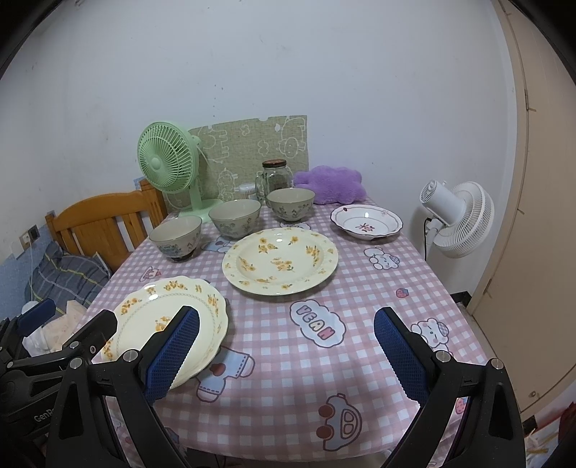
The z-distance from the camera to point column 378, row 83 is 21.6 in.
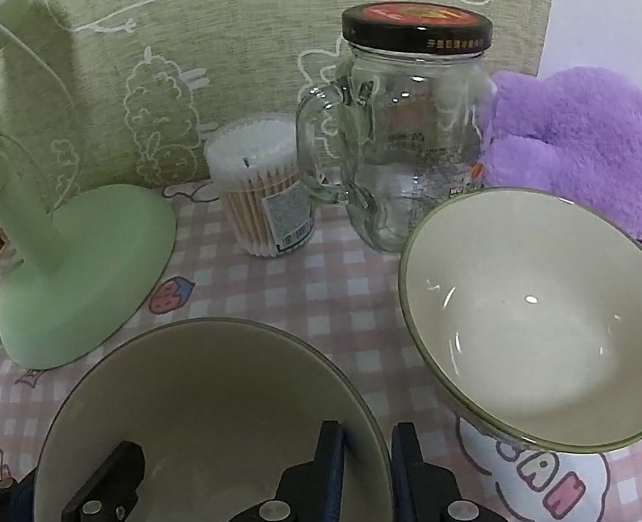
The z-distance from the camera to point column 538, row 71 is 9.6 in.
